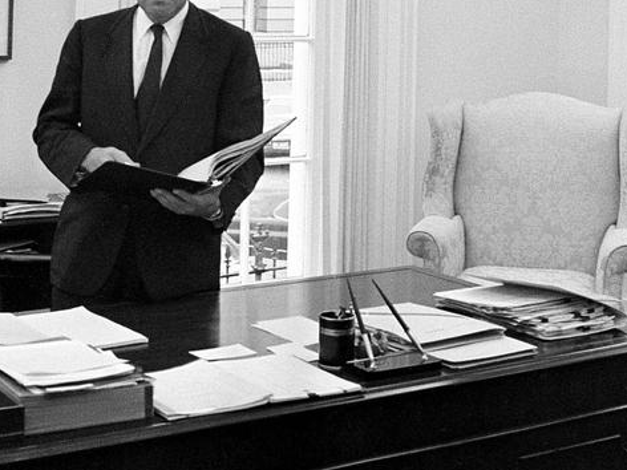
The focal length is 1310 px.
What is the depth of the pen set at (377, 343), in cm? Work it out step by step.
Opposite edges: (320, 363), (441, 363)
Physical span ≈ 26.4 cm
Span in the image = 441 - 320 = 121 px
Depth = focal length * physical span / span in the image = 1310 * 26.4 / 121 = 285.8 cm
